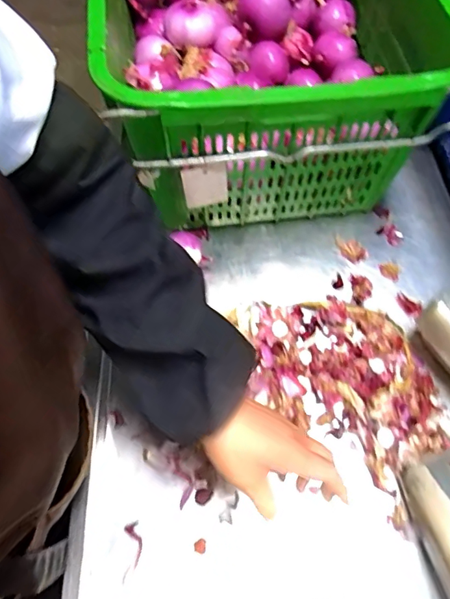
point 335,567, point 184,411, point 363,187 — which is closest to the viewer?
point 184,411

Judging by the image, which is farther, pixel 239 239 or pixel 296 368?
pixel 239 239

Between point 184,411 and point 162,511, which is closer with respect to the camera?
point 184,411

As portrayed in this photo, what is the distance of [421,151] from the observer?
2.678 ft

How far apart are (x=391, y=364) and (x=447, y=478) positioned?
0.473 feet

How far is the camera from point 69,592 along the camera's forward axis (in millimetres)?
509

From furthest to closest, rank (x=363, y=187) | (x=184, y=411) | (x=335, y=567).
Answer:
(x=363, y=187) > (x=335, y=567) > (x=184, y=411)

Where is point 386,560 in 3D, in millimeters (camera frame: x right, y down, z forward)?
(179, 285, 552)

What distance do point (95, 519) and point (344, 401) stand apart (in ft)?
1.037

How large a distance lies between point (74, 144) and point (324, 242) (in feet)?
1.504

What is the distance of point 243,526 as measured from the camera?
1.847 feet

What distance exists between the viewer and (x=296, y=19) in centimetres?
72.8

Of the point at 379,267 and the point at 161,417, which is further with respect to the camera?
the point at 379,267

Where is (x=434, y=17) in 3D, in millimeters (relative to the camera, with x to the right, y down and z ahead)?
(253, -341, 530)

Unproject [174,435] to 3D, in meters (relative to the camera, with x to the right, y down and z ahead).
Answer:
(-0.038, 0.102, 0.377)

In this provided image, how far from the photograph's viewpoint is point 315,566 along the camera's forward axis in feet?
1.826

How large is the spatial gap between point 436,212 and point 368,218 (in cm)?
11.8

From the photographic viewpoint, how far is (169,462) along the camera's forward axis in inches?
23.32

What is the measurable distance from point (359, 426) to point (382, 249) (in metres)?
0.269

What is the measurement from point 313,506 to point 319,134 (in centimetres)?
44.0

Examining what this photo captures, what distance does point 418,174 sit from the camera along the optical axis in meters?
0.746

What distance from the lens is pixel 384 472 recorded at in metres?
0.579

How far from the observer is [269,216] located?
0.700 m
